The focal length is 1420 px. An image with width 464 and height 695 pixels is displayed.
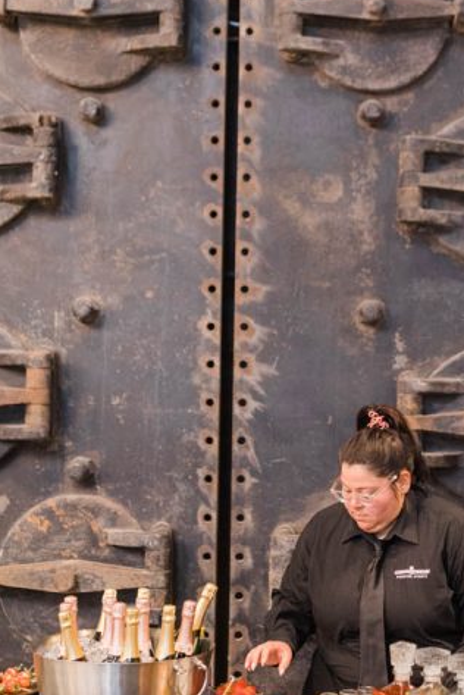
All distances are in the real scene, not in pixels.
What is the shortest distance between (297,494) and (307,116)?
116 cm

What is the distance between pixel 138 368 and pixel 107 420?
188mm

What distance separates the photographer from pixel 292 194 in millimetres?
4395

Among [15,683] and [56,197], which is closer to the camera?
[15,683]

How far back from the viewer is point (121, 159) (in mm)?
4474

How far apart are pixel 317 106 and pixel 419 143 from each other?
345mm

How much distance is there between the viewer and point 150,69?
4445 millimetres

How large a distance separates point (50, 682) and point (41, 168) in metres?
1.75

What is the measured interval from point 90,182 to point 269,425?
0.95m

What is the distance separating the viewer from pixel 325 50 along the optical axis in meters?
4.29

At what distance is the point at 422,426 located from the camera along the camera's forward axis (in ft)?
13.9

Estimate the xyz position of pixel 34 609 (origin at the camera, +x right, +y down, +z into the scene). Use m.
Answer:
(-0.59, 0.79, 4.46)

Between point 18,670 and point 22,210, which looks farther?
point 22,210

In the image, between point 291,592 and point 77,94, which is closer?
point 291,592

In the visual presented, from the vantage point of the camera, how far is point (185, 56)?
443 cm

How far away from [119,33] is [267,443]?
1357mm

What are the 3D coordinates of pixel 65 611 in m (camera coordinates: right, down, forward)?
(-0.37, 0.58, 3.26)

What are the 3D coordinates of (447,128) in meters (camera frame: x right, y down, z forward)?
(0.66, -0.67, 4.30)

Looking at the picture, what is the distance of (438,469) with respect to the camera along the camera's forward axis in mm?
4288

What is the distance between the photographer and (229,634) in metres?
4.38

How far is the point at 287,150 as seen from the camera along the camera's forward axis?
14.4 feet
